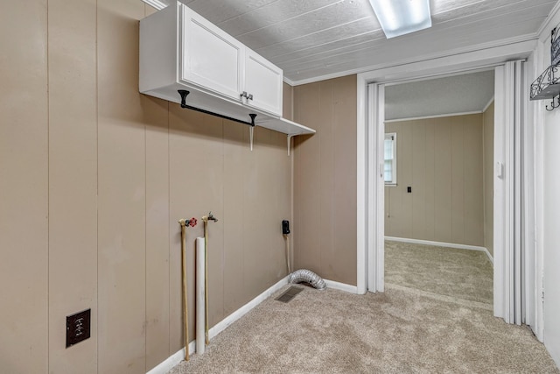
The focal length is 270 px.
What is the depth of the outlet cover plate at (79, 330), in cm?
130.8
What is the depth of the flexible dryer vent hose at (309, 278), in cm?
296.7
